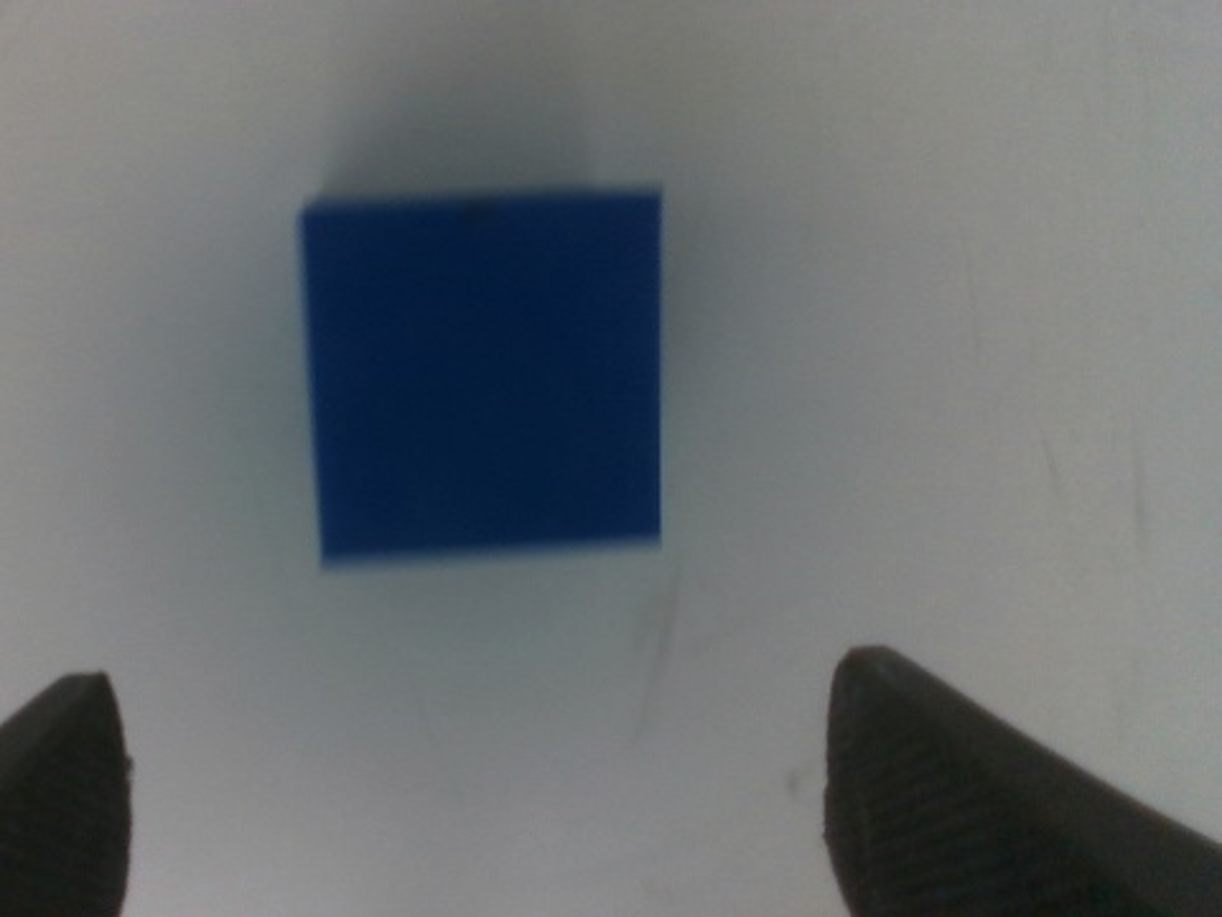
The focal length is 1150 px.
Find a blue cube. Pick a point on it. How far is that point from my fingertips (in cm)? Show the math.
Where the fingertips would meet: at (485, 759), depth ~ 11.9 cm
Blue cube: at (479, 294), depth ~ 16.1 cm
Forward = object depth - fingertip depth = 16.1 - 11.9 = 4.2 cm
Right of the fingertips ~ 0.1 cm
Down from the fingertips ~ -5.4 cm
Distance = sqrt(forward**2 + right**2 + down**2) = sqrt(4.2**2 + 0.1**2 + (-5.4)**2) = 6.8 cm
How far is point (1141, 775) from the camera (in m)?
0.24
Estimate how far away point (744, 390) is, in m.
0.22
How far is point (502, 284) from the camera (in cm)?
16.1
